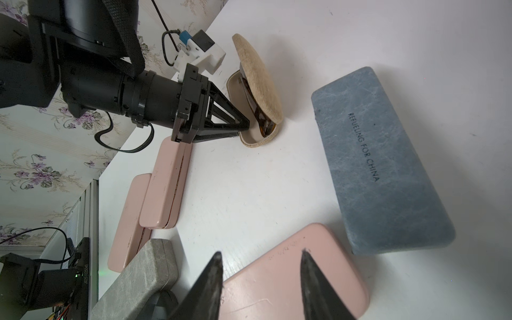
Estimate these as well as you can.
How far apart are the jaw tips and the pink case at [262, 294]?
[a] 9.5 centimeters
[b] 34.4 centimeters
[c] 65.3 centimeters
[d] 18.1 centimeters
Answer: a
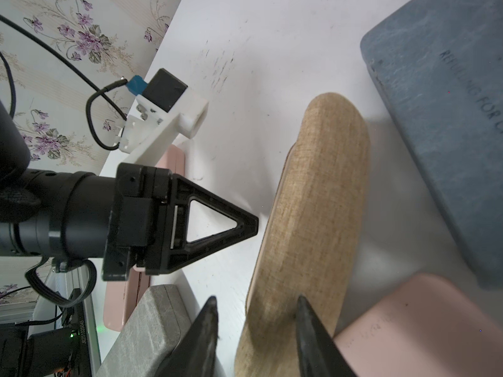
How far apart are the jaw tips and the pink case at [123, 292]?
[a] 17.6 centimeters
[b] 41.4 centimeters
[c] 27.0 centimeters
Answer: c
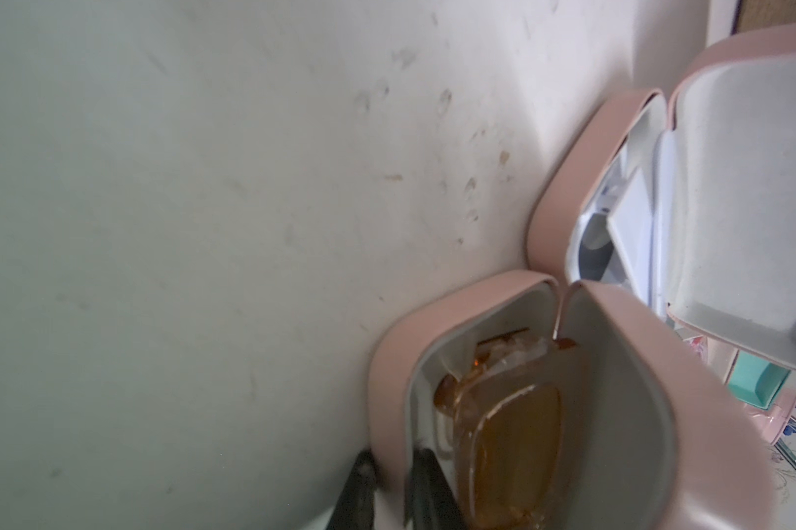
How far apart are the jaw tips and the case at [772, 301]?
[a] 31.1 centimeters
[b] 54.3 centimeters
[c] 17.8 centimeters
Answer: c
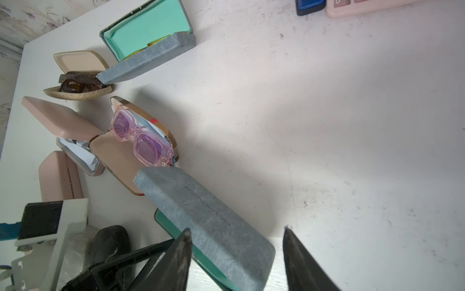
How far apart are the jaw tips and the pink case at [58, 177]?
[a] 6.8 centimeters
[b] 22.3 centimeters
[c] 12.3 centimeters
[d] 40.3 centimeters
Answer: d
